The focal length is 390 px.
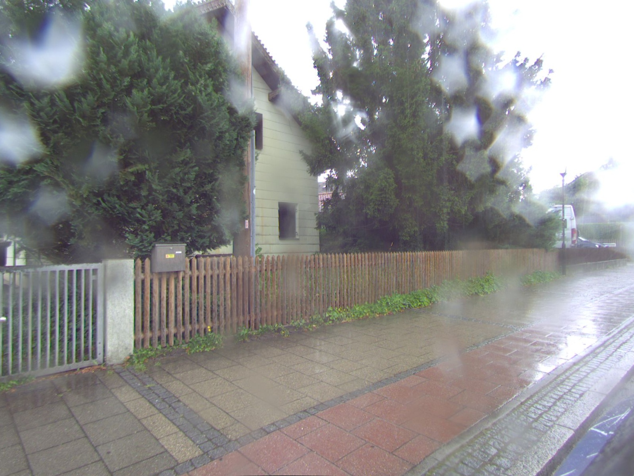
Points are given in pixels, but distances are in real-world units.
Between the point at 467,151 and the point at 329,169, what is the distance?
3.50 m

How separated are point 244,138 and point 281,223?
23.4ft

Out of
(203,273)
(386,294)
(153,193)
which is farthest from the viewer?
(386,294)

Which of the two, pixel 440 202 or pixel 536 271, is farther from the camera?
pixel 536 271

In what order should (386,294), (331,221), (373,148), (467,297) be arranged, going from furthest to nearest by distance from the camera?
(331,221) → (373,148) → (467,297) → (386,294)

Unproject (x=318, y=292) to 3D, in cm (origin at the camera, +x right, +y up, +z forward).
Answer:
(2, -96, 728)

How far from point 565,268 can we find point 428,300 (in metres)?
10.1

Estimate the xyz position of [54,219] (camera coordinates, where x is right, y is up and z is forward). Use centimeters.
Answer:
(-296, 20, 421)

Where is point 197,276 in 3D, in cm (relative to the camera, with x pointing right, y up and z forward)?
(-151, -47, 486)

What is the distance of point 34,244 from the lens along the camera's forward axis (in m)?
4.80

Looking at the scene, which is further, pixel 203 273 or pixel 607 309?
pixel 607 309

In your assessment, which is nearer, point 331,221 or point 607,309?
point 607,309

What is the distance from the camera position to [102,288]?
397 centimetres

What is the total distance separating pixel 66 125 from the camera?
3.77 meters

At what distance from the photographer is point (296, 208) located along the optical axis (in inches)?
508

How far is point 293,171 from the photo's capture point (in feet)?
41.9

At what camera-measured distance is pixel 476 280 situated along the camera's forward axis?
33.2 feet

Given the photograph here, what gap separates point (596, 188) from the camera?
115 ft

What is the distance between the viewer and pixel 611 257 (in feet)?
66.7

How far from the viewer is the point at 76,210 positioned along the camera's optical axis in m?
4.06

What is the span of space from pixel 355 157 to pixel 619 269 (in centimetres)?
1492

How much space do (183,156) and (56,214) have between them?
4.96 feet

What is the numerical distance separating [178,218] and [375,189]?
208 inches
